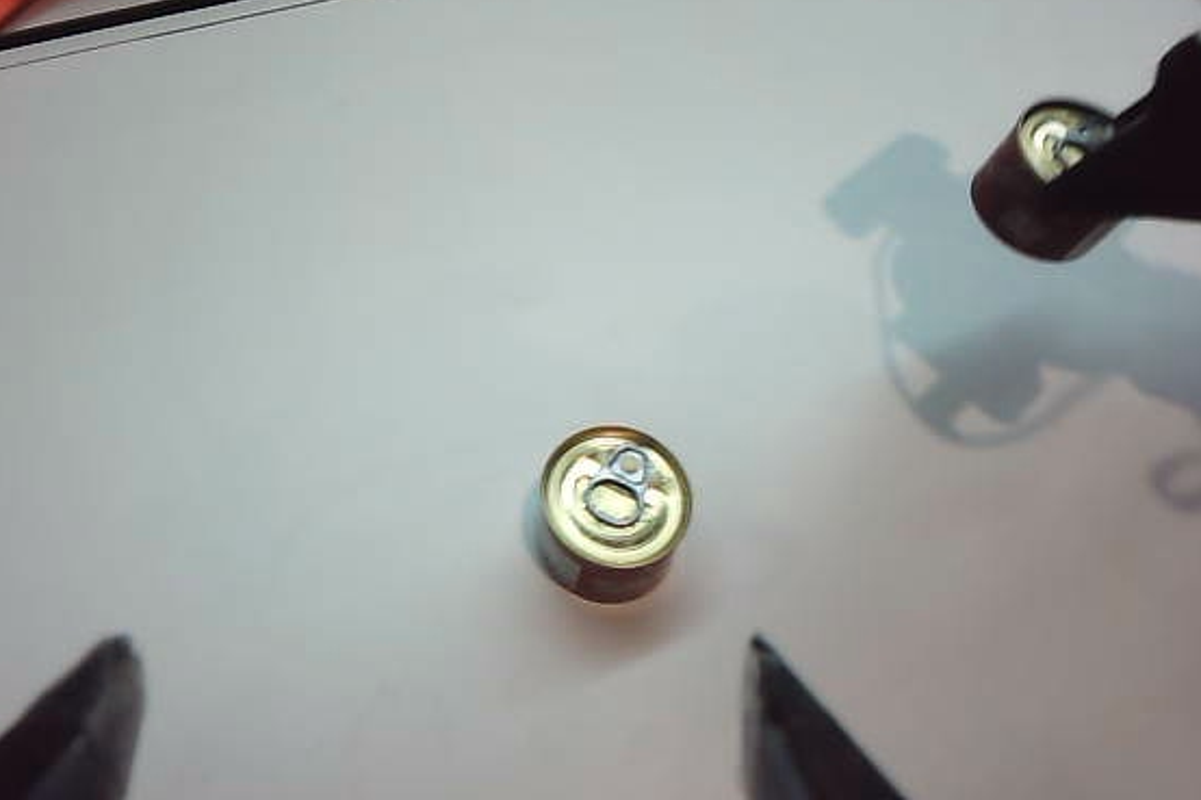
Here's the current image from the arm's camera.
**Question:** Tell me how wide the can at (612,491) is.
**Answer:** 0.050 metres

**Question:** Let me know the depth of the can at (612,491).
**Answer:** 0.327 metres

